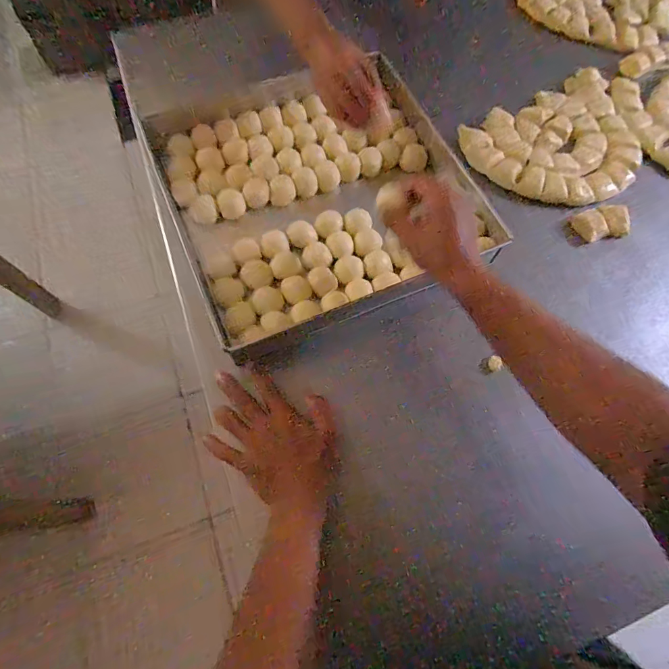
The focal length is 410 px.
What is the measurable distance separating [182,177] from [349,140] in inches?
10.43

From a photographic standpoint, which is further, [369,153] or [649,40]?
[649,40]

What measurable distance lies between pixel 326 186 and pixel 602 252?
426 mm

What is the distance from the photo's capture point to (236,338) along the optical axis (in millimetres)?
519

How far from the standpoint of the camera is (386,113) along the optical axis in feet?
2.15

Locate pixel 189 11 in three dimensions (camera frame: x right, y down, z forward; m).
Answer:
(-0.224, -0.498, 0.624)

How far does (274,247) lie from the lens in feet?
1.88

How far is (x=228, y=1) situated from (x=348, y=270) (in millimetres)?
477

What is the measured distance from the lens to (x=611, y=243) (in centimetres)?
60.4

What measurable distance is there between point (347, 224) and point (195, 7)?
1.366ft

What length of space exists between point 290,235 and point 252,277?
0.09m

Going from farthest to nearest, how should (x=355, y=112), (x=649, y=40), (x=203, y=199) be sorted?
(x=649, y=40) > (x=355, y=112) > (x=203, y=199)

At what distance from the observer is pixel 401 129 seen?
64.9 centimetres

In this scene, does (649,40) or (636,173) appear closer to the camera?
(636,173)

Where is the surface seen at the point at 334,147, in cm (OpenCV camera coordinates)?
(0.0, -29.7, 64.2)

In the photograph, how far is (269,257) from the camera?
1.856 feet

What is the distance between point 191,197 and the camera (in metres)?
0.60

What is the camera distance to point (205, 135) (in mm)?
643

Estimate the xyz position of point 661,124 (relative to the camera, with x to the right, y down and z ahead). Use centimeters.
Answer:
(54.0, -34.7, 66.7)

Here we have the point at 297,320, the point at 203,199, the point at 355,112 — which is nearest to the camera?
the point at 297,320

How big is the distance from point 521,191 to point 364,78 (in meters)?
0.31

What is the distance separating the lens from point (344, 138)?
0.65 metres

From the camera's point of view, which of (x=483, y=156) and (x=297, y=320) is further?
(x=483, y=156)
